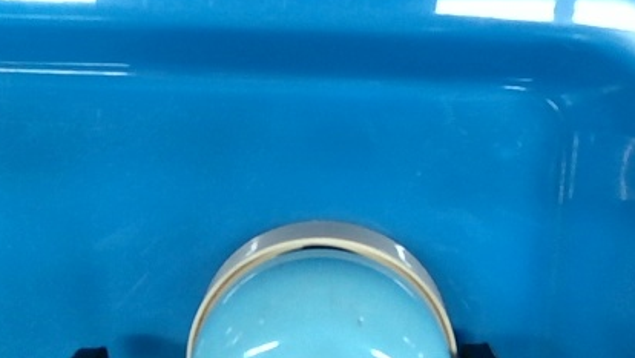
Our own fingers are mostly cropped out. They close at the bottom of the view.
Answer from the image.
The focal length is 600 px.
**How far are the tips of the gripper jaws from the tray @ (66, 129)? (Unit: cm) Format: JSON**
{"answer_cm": 8.3}

